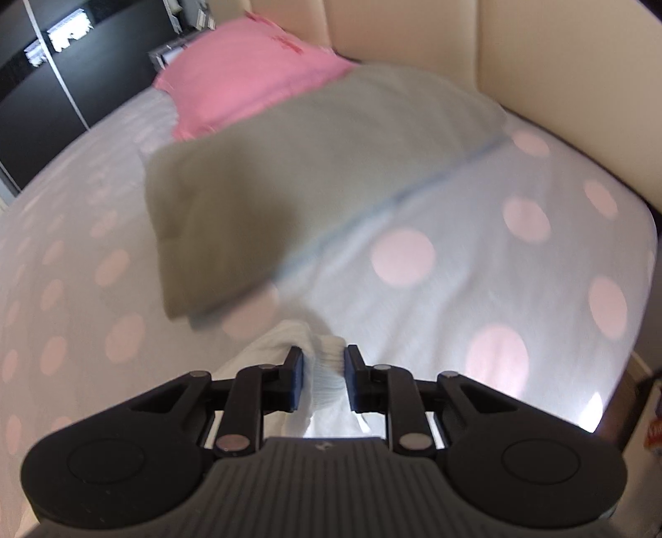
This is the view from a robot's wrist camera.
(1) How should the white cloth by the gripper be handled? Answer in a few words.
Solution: Grip gently and lift slowly.
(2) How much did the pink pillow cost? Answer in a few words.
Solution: Can't tell from the photo.
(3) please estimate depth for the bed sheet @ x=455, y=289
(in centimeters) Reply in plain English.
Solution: The z-distance from the camera to the bed sheet @ x=455, y=289 is 29.3 centimetres.
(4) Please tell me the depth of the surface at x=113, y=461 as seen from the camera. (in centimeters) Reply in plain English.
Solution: The camera is separated from the surface at x=113, y=461 by 4.1 centimetres.
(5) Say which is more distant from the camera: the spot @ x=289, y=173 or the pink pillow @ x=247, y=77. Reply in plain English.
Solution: Comparing how far the spot @ x=289, y=173 and the pink pillow @ x=247, y=77 are from the camera, the farther is the pink pillow.
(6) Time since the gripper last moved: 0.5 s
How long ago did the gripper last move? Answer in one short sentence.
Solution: The gripper last moved 0.5 s ago.
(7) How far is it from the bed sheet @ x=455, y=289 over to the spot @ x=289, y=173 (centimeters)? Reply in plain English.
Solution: The spot @ x=289, y=173 lies at a distance from the bed sheet @ x=455, y=289 of about 21.0 centimetres.
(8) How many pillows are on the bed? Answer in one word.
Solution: Two
